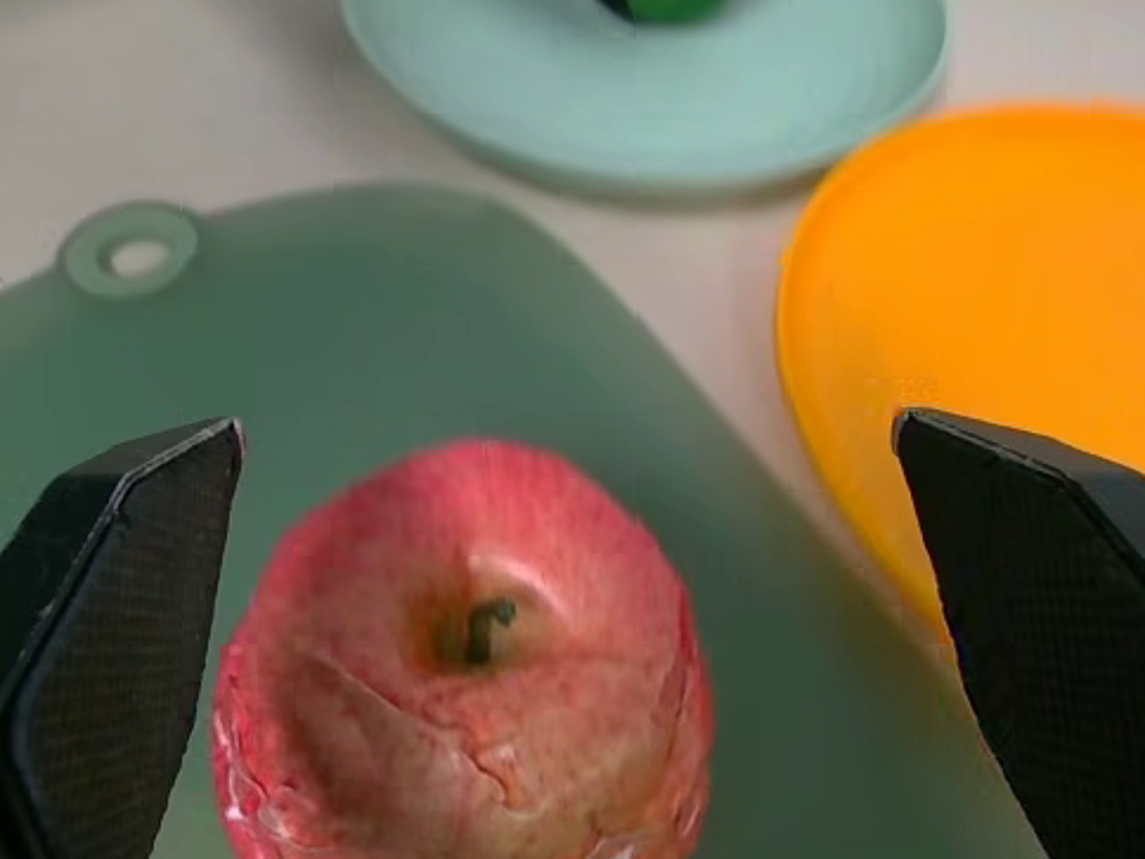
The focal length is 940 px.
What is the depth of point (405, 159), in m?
0.28
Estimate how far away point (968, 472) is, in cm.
8.7
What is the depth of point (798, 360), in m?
0.23
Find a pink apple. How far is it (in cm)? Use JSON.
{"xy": [462, 720], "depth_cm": 11.9}
